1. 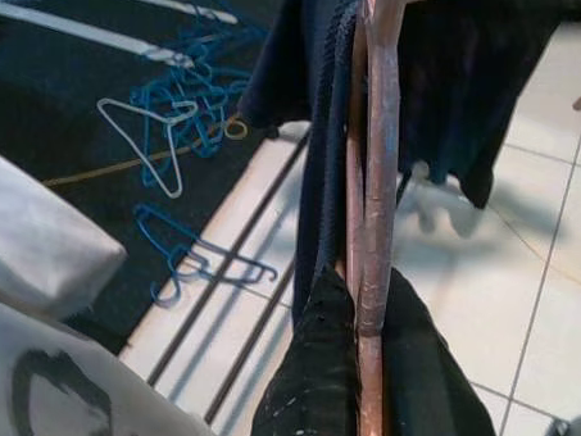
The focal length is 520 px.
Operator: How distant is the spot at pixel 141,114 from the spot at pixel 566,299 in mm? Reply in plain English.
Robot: Going straight from the spot at pixel 566,299 to the spot at pixel 141,114 covers 970 millimetres.
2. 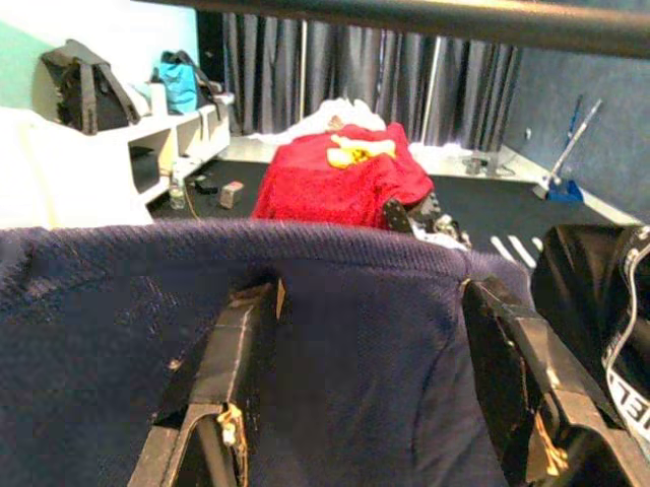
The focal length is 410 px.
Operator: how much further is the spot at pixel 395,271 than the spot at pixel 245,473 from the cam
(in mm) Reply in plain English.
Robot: The front-to-back separation from the spot at pixel 245,473 back to the spot at pixel 395,271 is 41 millimetres.
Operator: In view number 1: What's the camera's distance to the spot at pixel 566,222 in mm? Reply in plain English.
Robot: The spot at pixel 566,222 is at a depth of 1046 millimetres.
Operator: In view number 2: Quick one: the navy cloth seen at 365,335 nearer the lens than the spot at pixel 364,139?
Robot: Yes
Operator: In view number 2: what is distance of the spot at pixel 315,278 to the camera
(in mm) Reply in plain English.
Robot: Seen from the camera, the spot at pixel 315,278 lies at a depth of 104 millimetres.
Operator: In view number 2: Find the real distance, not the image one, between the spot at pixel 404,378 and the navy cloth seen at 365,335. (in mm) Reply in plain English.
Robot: distance from the spot at pixel 404,378 to the navy cloth seen at 365,335 is roughly 19 millimetres
